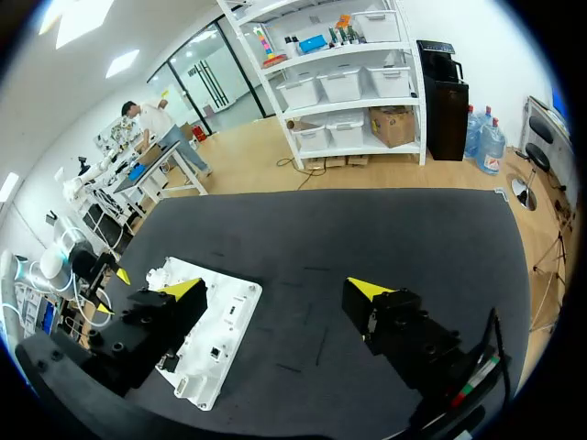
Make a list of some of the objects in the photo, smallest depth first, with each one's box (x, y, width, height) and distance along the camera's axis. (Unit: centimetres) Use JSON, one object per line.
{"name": "white plastic panel", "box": [147, 258, 115, 153], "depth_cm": 24.4}
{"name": "white plastic bin", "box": [367, 66, 43, 31], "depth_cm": 85.4}
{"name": "white plastic bin", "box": [316, 64, 45, 39], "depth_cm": 100.7}
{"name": "white storage shelf", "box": [283, 87, 136, 31], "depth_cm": 102.5}
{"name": "cardboard box", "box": [370, 106, 45, 42], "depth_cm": 110.5}
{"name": "white plastic bin", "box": [276, 72, 44, 37], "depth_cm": 118.9}
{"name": "white plastic bin", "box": [327, 110, 37, 38], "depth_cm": 130.1}
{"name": "white storage shelf", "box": [299, 129, 121, 30], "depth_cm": 132.9}
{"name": "cardboard box", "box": [348, 155, 22, 11], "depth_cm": 144.4}
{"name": "white plastic bin", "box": [291, 115, 39, 36], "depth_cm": 146.9}
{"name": "cardboard box", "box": [138, 145, 24, 22], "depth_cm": 154.1}
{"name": "cardboard box", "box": [326, 156, 20, 12], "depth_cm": 154.3}
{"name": "cardboard box", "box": [305, 158, 20, 12], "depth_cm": 166.0}

